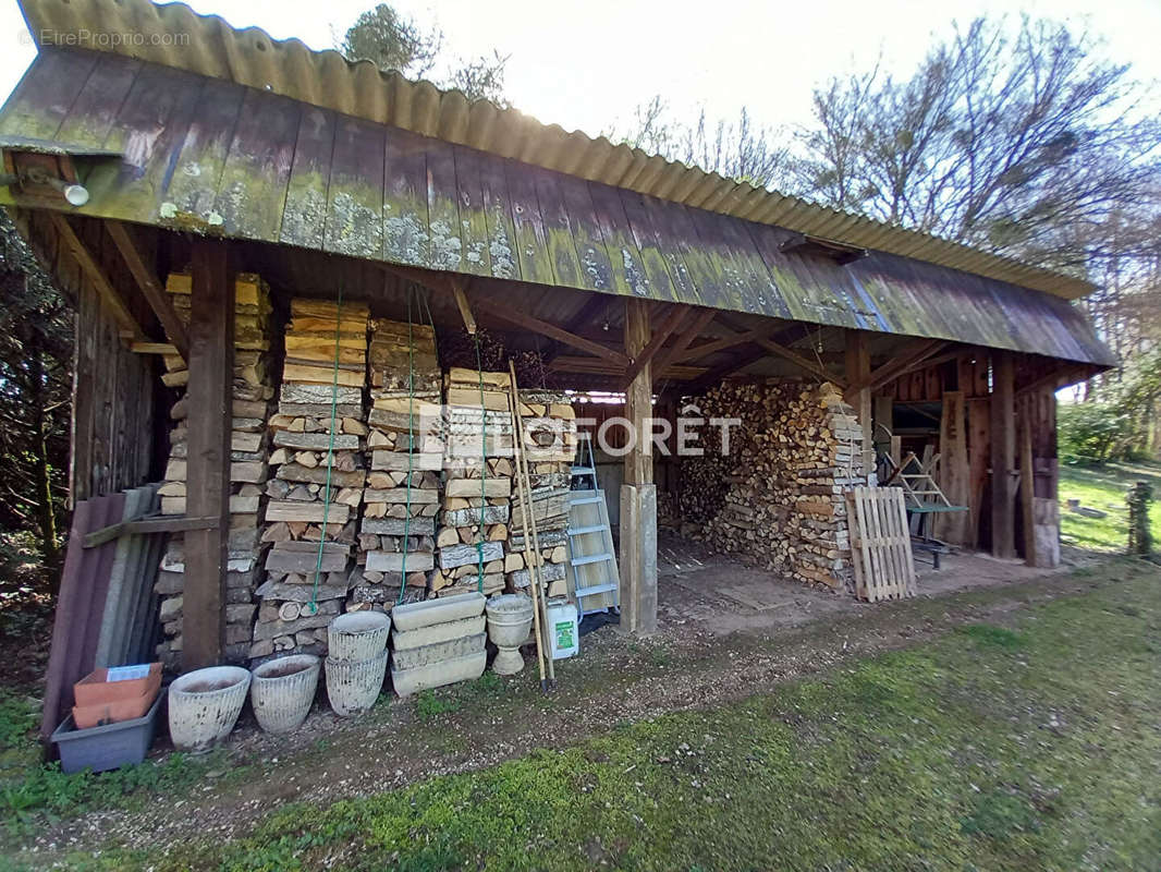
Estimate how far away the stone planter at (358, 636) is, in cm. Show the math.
Edges: (327, 635), (388, 635)
Actual span ≈ 34.7 cm
Span in the image = 388 - 327 = 61 px
Focal length ≈ 460 px
Distance = focal length · actual span / span in the image = 460 · 34.7 / 61 = 261.7 cm
